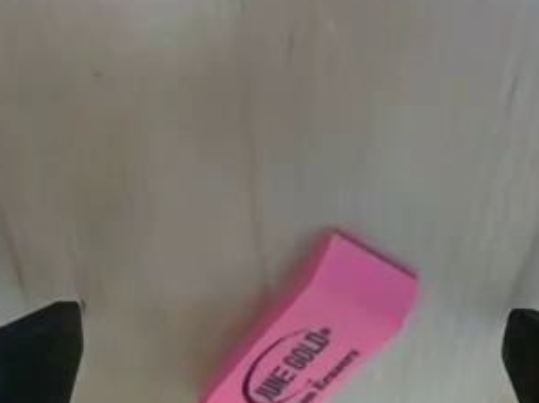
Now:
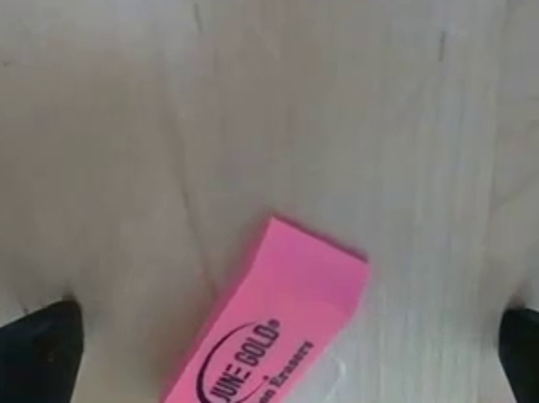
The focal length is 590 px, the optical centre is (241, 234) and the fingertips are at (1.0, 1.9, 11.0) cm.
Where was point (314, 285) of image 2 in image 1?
[367, 299]
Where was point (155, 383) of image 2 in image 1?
[201, 381]
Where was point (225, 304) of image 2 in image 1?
[282, 311]
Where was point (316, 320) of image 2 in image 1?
[365, 331]
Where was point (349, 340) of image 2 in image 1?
[390, 349]
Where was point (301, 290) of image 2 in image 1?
[354, 302]
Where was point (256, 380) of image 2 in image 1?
[301, 382]
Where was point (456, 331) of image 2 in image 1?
[487, 344]
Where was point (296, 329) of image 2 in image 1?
[345, 338]
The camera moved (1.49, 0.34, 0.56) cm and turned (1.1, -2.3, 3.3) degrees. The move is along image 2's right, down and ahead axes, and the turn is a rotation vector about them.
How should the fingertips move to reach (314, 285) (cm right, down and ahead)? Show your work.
Match in image 1: (367, 299)
Lens distortion: small
With the camera's turn undone = (367, 299) rotated by (-1.1, 2.3, -3.3) degrees = (396, 303)
Shift in x = 396 - 314 = 82 px
Pixels from centre = 396 - 241 = 155 px
Depth = (focal length * move right - pixels from centre * move ahead) / shift = (590 * 1.49 - 155 * 0.56) / 82 = (879.1 - 86.8) / 82 = 792.3 / 82 = 9.7 cm
Right of the camera = (x - centre x) * depth / focal length = (314 - 241) * 9.7 / 590 = 1.2 cm
Down from the camera = (y - centre y) * depth / focal length = (285 - 234) * 9.7 / 590 = 0.8 cm
From the fingertips = (right, down, depth) - fingertips = (1.2, 0.8, 9.7) - (1.0, 1.9, 11.0) = (0.2, -1.1, -1.3) cm
If I closed now, would that point be between the fingertips? maybe
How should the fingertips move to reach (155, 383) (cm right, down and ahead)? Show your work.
Match in image 1: (201, 381)
Lens distortion: small
With the camera's turn undone = (201, 381) rotated by (-1.1, 2.3, -3.3) degrees = (233, 394)
Shift in x = 233 - 155 = 78 px
Pixels from centre = 233 - 241 = -8 px
Depth = (focal length * move right - pixels from centre * move ahead) / shift = (590 * 1.49 - (-8) * 0.56) / 78 = (879.1 - (-4.48)) / 78 = 883.58 / 78 = 11.3 cm
Right of the camera = (x - centre x) * depth / focal length = (155 - 241) * 11.3 / 590 = -1.6 cm
Down from the camera = (y - centre y) * depth / focal length = (383 - 234) * 11.3 / 590 = 2.9 cm
From the fingertips = (right, down, depth) - fingertips = (-1.6, 2.9, 11.3) - (1.0, 1.9, 11.0) = (-2.6, 1.0, 0.3) cm
If I closed now, would that point be between the fingertips? maybe
